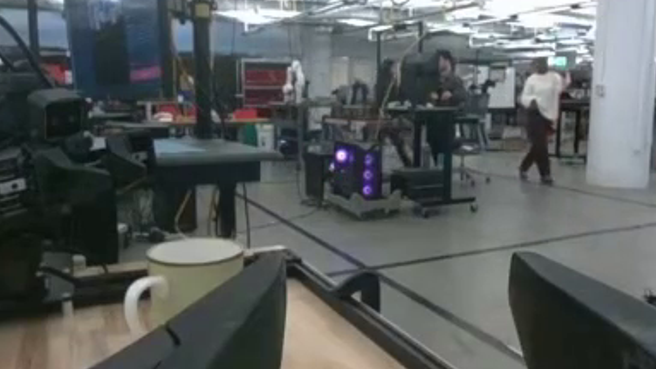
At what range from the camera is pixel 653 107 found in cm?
519.1

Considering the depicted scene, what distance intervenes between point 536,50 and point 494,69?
23.33 inches

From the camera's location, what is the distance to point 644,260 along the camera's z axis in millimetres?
3658

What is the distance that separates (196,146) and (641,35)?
5048 millimetres

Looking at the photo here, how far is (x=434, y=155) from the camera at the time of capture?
5.260 metres

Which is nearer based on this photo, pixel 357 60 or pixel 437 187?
pixel 437 187

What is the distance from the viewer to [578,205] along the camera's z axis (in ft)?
17.009

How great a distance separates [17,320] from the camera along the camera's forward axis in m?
0.686

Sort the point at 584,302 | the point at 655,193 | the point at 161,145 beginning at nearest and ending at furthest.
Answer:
the point at 584,302 < the point at 161,145 < the point at 655,193

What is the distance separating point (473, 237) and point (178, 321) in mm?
4357

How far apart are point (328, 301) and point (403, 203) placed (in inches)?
174.11

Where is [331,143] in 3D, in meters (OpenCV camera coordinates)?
(0.037, -0.393, 5.310)

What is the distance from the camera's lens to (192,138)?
157.6 centimetres

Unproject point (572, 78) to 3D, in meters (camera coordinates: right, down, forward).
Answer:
(2.756, -1.195, 6.136)

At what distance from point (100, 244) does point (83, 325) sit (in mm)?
462

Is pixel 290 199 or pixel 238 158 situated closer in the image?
pixel 238 158

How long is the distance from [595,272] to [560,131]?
132.02 inches

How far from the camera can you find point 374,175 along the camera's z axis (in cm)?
497.9

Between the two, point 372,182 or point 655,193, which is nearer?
point 372,182

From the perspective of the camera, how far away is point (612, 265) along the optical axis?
140.09 inches

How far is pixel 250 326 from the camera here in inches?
3.19

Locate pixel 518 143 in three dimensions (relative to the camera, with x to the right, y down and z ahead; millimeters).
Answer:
(2154, -466, 6221)

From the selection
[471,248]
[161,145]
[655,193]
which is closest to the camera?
[161,145]
